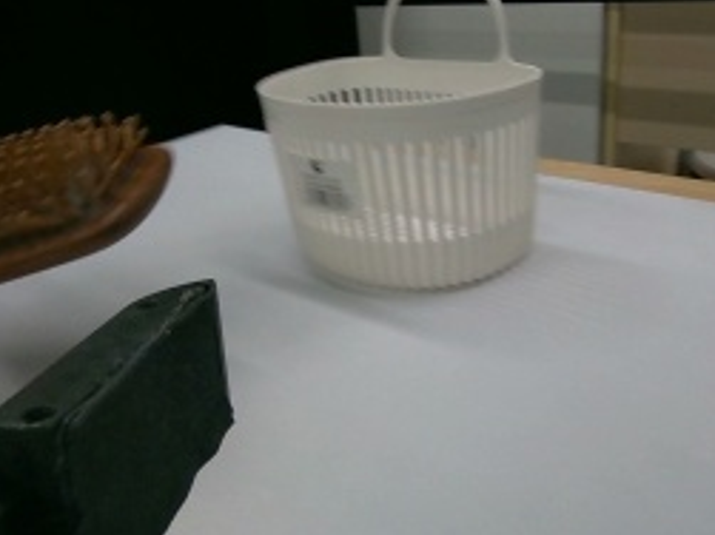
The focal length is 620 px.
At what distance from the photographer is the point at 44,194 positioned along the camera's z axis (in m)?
0.250

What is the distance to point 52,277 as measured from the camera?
0.405 metres

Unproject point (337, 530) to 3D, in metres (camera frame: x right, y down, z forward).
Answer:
(-0.005, 0.082, 0.195)

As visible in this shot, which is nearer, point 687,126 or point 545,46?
point 687,126

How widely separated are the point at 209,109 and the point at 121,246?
1.274 meters

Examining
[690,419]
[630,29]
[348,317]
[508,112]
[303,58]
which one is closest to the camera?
[690,419]

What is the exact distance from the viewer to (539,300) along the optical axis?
29.9 centimetres

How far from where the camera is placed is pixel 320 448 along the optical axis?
0.231m

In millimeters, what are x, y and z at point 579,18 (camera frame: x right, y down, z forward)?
(508, -570, 1355)

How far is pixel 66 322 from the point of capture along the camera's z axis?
34.8cm

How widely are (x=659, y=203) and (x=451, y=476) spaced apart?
0.879 feet

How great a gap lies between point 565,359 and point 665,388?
0.042m

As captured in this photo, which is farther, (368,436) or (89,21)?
(89,21)

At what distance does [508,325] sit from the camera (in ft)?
0.926

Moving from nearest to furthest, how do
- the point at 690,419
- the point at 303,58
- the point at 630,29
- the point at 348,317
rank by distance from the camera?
the point at 690,419 < the point at 348,317 < the point at 630,29 < the point at 303,58

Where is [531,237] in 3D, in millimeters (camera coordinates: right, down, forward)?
(99, -17, 340)

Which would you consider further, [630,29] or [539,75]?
[630,29]

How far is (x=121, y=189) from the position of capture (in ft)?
0.840

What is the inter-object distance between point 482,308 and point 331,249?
0.289 ft

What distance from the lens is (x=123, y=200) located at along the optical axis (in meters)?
0.250

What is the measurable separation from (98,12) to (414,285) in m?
1.368

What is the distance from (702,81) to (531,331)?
1259 mm

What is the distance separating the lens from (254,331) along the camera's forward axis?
1.025 ft
